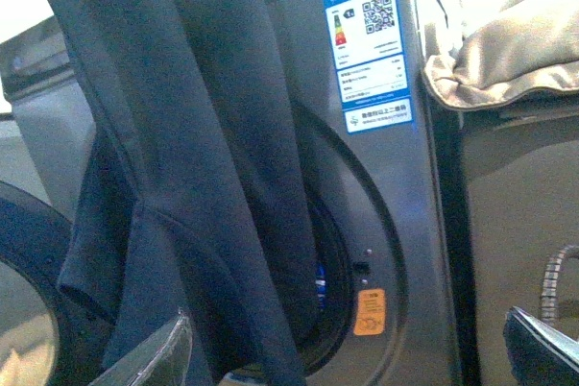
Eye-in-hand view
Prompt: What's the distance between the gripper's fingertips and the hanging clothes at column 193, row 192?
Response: approximately 251 mm

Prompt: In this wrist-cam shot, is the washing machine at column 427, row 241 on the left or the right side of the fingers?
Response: right

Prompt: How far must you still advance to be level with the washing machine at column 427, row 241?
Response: approximately 259 mm

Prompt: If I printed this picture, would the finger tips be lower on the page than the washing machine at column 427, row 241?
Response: yes

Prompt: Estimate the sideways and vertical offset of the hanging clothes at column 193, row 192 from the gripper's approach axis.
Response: 105 mm left, 60 mm down

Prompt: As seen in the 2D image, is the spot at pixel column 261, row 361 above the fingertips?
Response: no

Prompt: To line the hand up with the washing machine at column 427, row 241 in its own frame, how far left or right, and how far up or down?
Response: 113 mm right, 131 mm down

